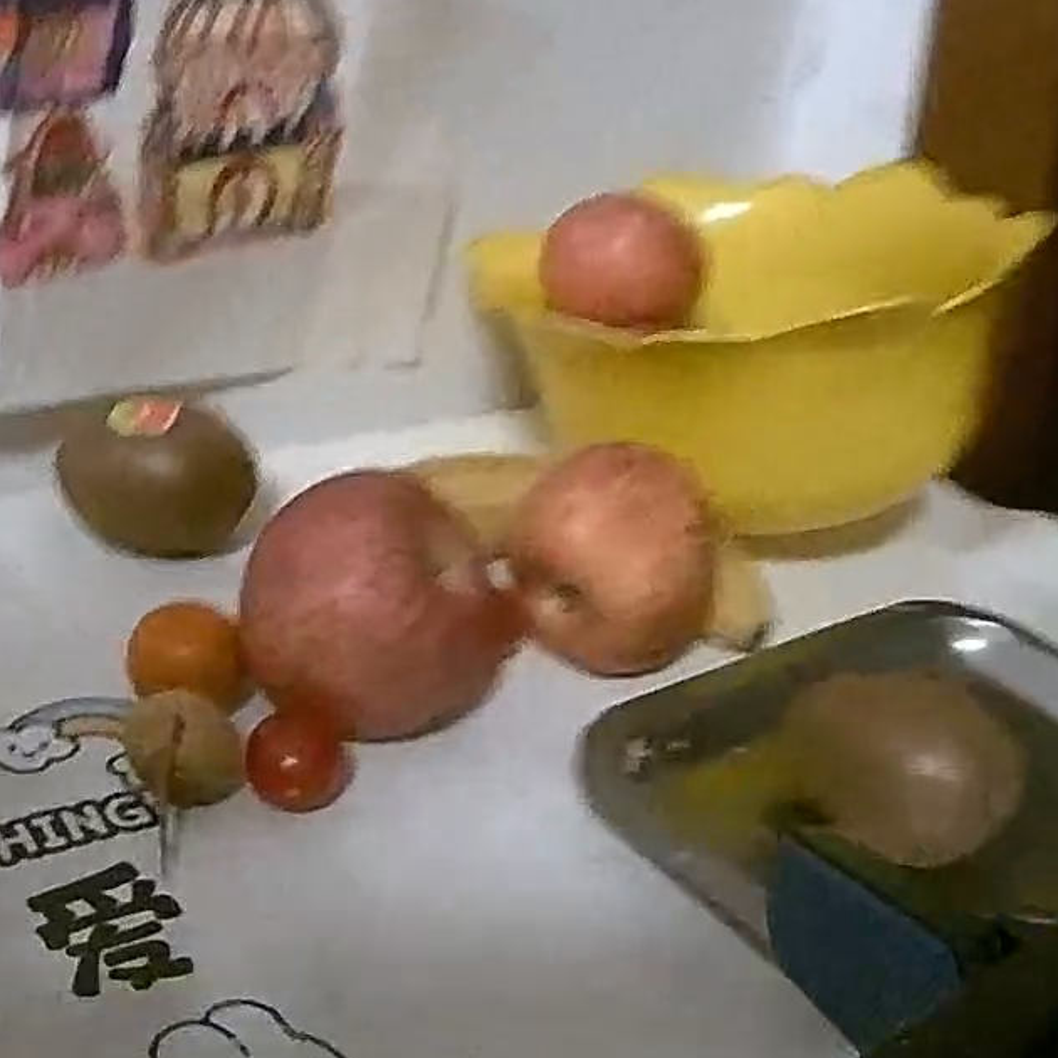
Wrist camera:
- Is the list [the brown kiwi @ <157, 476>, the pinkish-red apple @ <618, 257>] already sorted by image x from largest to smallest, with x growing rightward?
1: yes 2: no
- 2
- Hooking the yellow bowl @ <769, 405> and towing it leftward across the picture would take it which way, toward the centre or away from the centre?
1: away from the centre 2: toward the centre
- 2
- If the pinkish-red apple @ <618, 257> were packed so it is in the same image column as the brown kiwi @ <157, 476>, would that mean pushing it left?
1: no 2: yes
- 2
